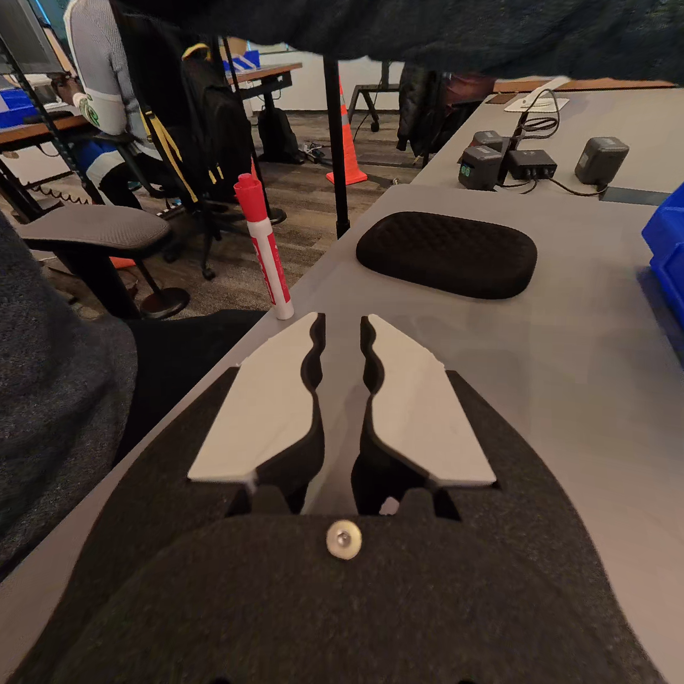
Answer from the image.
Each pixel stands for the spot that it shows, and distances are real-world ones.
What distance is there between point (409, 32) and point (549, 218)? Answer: 29.7 cm
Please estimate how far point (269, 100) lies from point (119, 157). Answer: 208.6 cm
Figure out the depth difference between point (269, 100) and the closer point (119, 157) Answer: 144.1 cm
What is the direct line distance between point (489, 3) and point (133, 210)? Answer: 40.3 cm
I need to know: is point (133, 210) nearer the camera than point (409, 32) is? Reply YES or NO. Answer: NO
